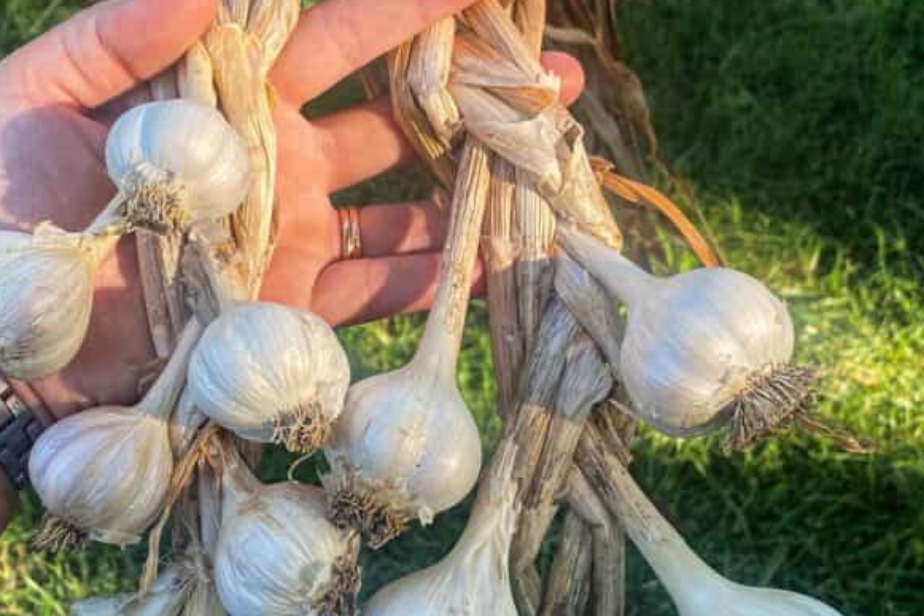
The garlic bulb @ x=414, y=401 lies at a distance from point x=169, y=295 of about 7.5cm.
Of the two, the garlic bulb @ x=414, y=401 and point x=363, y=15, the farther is point x=363, y=15.
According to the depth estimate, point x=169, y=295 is 50.2cm from the camera.
